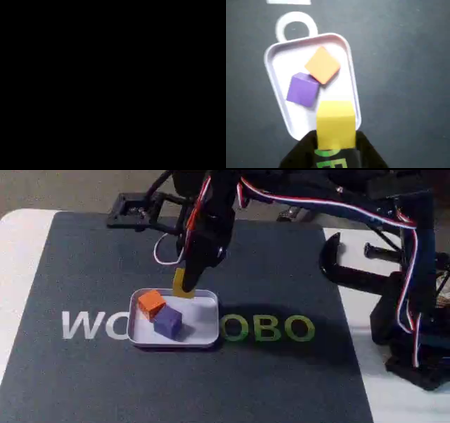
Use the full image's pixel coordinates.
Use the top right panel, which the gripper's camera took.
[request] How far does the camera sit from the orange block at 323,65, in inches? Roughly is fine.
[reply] Approximately 5 inches.
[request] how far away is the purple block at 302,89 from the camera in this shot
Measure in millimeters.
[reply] Around 117 millimeters.
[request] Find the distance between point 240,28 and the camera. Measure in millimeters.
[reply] 127 millimeters, roughly.
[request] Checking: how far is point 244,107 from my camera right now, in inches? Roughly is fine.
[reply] Roughly 6 inches.
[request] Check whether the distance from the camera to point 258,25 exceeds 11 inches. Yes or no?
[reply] no
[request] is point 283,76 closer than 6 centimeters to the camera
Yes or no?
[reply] no
